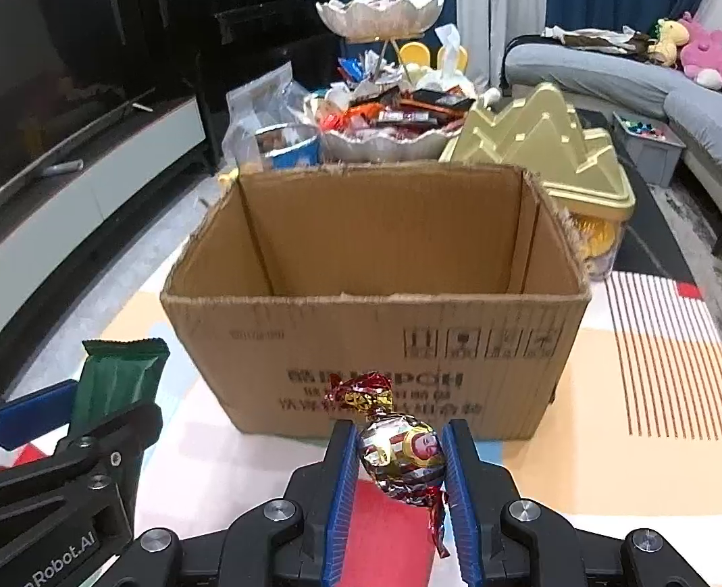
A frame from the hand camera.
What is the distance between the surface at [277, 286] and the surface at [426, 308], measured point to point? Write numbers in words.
twenty-three centimetres
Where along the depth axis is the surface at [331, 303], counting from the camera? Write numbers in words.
twenty centimetres
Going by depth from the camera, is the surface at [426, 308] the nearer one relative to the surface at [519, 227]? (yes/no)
yes
